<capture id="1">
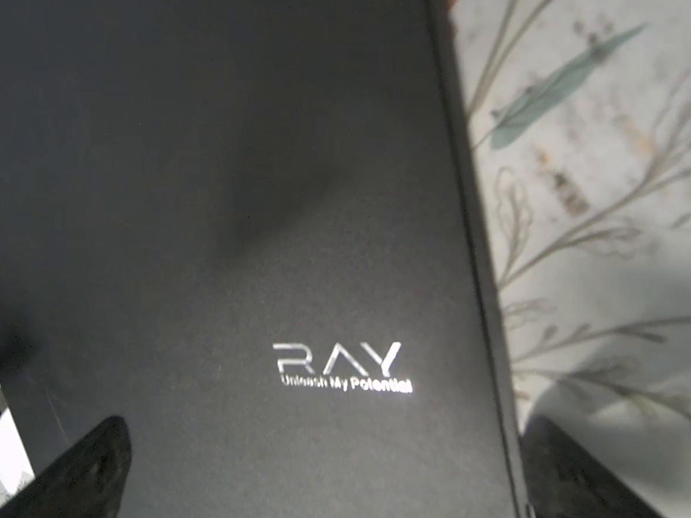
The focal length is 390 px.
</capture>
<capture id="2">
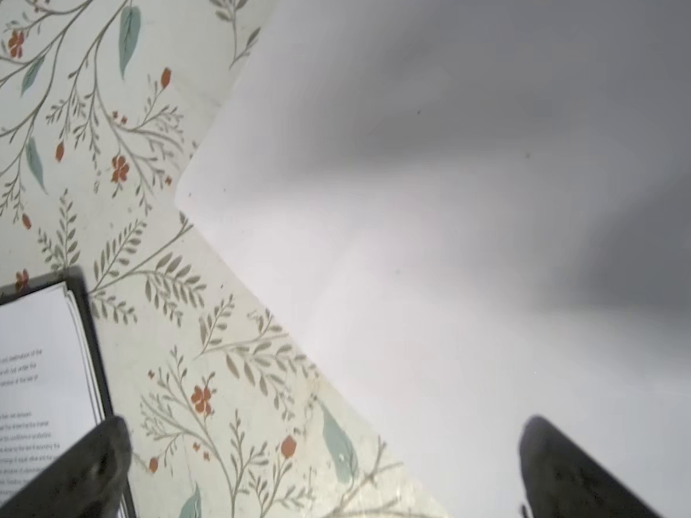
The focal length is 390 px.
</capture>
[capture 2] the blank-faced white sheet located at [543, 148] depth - 0.12 m.
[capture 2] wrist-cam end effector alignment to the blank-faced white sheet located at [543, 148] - Right 0.07 m, then up 0.05 m.
